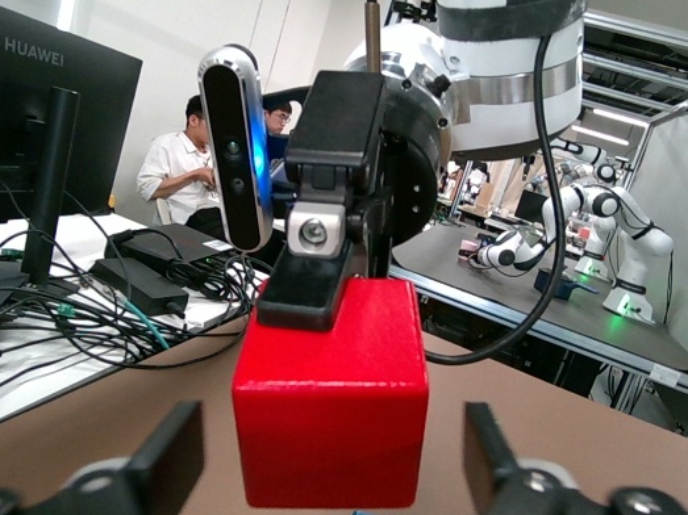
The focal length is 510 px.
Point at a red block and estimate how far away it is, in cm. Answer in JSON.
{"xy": [328, 402], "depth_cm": 15.6}
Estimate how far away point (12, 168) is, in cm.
78.2
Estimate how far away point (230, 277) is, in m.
1.09
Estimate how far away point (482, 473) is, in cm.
12.5
